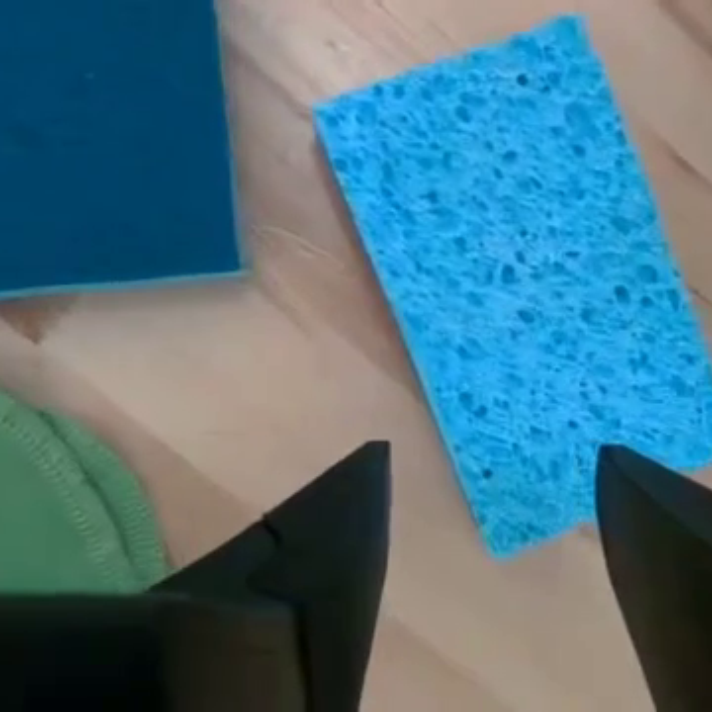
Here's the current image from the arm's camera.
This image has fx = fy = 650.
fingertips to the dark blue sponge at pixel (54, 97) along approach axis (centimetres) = 4.1
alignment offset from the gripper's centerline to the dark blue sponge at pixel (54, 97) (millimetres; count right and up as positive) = -86, 60
